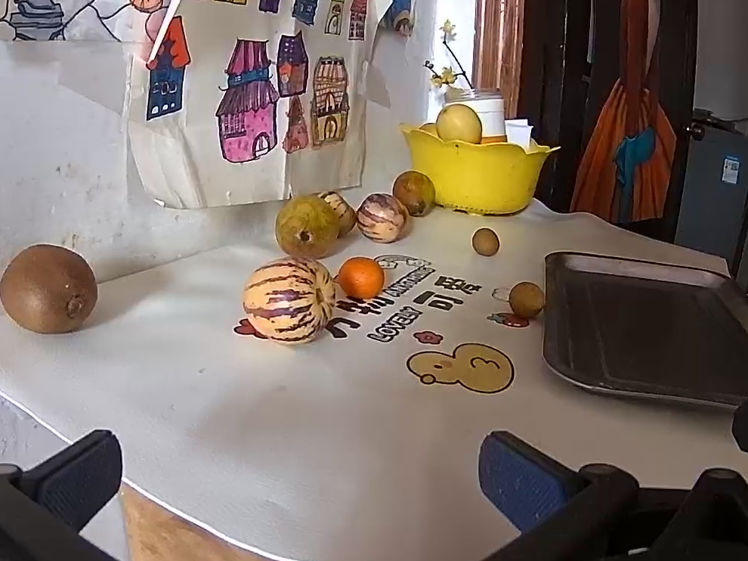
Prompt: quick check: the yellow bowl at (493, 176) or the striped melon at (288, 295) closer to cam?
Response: The striped melon

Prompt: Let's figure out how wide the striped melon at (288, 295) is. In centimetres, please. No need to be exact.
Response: 5 centimetres

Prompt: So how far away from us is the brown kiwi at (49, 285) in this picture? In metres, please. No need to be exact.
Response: 0.29 metres

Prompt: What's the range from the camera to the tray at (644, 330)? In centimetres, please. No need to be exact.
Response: 37 centimetres

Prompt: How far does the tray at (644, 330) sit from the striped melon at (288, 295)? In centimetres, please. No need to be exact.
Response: 28 centimetres

